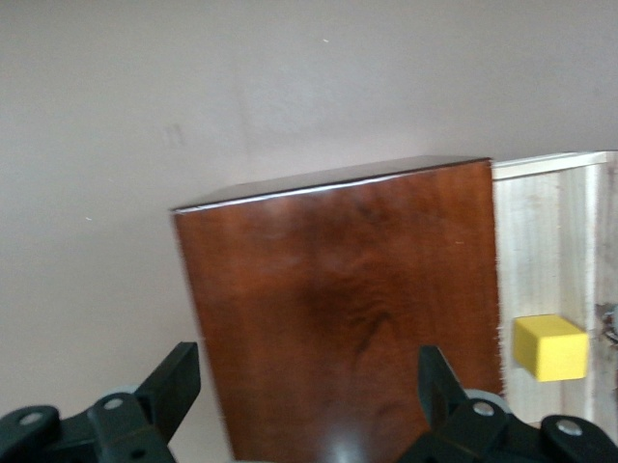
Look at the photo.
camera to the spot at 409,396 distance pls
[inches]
13.1
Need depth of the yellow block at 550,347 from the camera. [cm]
37.2
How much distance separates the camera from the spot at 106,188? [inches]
20.0
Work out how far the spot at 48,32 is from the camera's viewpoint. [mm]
467
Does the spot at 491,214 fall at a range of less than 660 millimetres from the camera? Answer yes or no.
Yes
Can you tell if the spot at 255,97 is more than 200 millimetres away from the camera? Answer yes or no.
Yes
